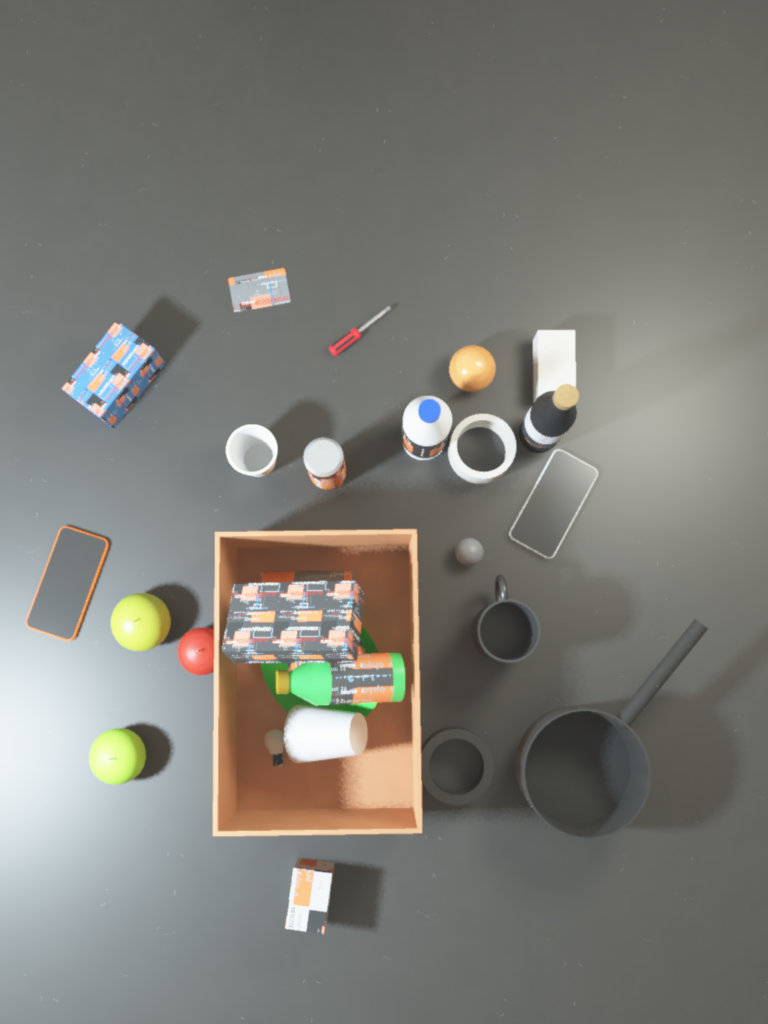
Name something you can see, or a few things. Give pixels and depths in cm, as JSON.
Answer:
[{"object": "cup", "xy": [323, 733], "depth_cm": 136.6}, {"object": "mug", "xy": [505, 628], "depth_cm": 148.1}]

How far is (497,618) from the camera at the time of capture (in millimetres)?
1483

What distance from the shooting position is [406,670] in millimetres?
1474

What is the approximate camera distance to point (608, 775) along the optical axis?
57.28 inches

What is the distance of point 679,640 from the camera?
1.371 metres

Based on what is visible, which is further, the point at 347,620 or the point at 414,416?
the point at 414,416

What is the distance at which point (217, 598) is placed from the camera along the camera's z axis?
4.332 feet

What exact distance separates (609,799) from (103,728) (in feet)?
2.369

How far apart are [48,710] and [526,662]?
0.685 m

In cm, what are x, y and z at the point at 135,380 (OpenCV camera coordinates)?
(-35.5, -18.8, 147.4)

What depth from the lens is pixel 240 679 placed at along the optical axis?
1.472 meters

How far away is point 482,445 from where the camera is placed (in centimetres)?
151.9

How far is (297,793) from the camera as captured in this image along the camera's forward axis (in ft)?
4.763

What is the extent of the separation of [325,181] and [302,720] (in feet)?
2.642

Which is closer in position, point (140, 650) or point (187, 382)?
point (140, 650)

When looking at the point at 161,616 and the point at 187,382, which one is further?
the point at 187,382

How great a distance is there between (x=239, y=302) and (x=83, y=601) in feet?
1.627

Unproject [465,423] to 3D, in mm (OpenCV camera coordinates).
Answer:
(116, -126, 1475)
